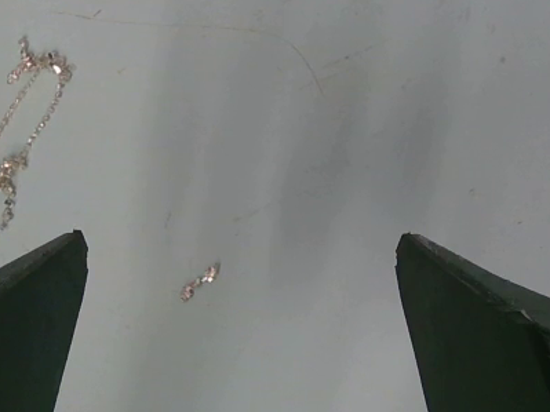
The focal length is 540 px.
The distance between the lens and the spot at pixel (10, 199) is 12.2 inches.
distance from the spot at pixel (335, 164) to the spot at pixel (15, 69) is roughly 7.7 inches
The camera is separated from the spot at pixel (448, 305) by 4.5 inches.
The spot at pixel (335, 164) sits 11.0 inches from the camera.
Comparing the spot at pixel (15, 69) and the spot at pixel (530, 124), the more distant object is the spot at pixel (15, 69).
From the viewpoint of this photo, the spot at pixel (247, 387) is 11.4 inches away.
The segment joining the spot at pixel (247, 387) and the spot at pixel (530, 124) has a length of 7.7 inches.
